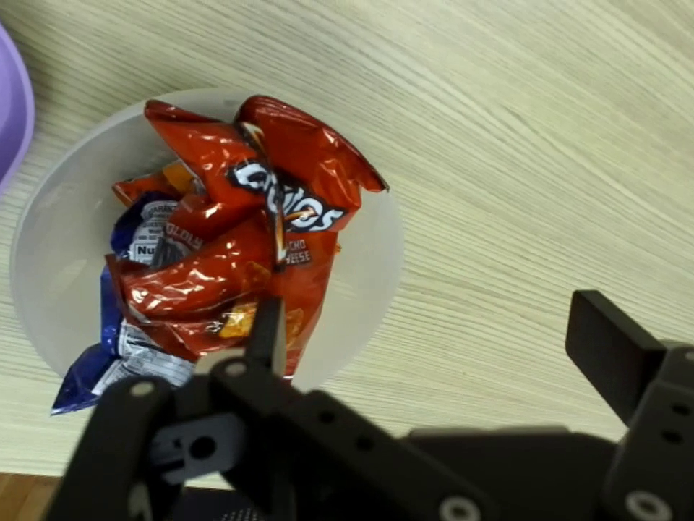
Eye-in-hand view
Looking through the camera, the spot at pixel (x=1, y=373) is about 35.7 centimeters away.
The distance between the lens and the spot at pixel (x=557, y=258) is 45.5 centimeters.
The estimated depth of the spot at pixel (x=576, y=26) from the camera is 35.1 centimeters.
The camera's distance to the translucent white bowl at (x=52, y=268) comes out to 27.4 centimeters.
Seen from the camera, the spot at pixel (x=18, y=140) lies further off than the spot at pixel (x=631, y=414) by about 13.3 centimeters.
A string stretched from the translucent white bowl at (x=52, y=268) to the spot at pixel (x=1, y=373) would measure 13.9 centimeters.
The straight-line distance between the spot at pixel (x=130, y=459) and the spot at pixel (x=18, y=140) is 24.3 centimeters.
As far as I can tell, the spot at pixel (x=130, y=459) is 8.7 centimeters from the camera.
